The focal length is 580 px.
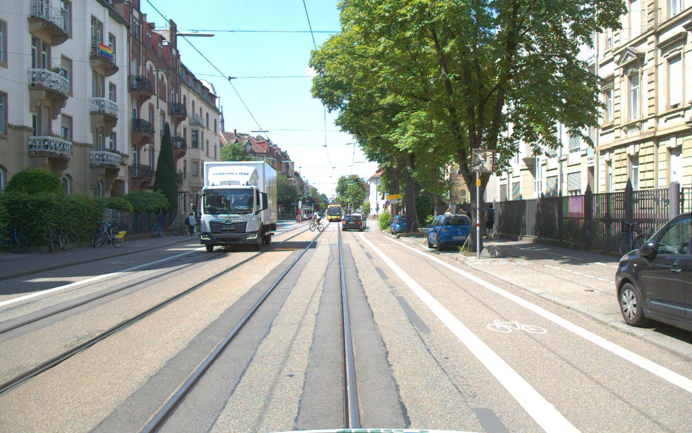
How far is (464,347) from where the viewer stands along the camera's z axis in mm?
6566

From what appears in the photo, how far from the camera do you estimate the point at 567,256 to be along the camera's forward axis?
18228mm

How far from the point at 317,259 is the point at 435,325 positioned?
11.0 m

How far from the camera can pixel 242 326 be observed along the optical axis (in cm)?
789

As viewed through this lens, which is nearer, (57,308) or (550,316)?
(550,316)

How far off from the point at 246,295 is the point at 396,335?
430cm

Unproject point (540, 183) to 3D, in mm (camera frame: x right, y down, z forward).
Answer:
(14557, -2184, 44811)

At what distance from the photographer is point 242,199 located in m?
24.9

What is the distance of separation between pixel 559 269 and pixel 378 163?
4487 cm

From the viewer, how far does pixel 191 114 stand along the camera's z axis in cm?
6730

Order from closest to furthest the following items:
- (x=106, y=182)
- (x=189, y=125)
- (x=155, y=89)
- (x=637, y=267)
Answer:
(x=637, y=267), (x=106, y=182), (x=155, y=89), (x=189, y=125)

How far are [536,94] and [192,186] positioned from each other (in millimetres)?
55155

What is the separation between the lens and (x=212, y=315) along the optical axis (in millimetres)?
8589

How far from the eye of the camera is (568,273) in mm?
14091

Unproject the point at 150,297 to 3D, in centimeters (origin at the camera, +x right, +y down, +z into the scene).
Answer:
(-363, 145, 1050)

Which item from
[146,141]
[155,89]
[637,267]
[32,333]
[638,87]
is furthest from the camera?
[155,89]

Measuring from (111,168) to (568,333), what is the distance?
38.1 meters

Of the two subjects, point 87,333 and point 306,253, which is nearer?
point 87,333

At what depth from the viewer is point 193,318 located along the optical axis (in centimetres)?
834

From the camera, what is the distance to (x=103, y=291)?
1151cm

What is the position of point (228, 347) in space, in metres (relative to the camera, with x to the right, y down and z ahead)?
(-1.42, 1.47, 6.70)

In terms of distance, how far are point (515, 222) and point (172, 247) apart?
17061mm

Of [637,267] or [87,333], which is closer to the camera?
[87,333]
